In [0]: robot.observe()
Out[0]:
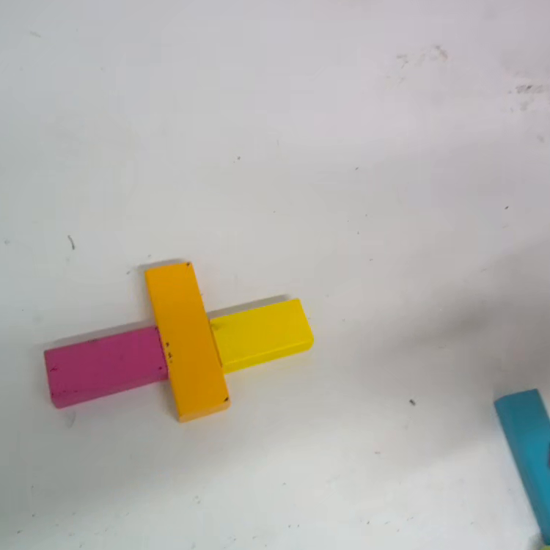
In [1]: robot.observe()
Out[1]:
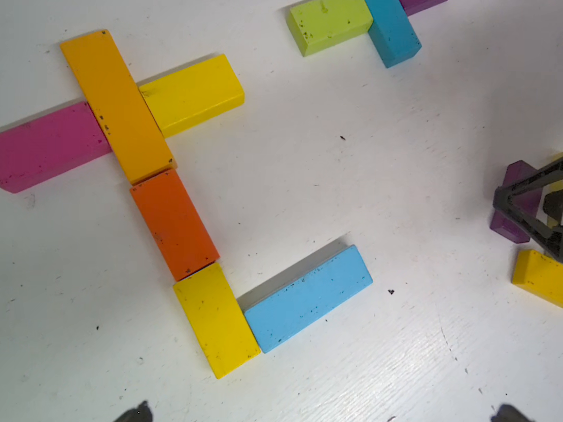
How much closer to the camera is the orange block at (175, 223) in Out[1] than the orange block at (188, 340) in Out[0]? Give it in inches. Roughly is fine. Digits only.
3
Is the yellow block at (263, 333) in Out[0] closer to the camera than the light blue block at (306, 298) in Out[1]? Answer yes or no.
No
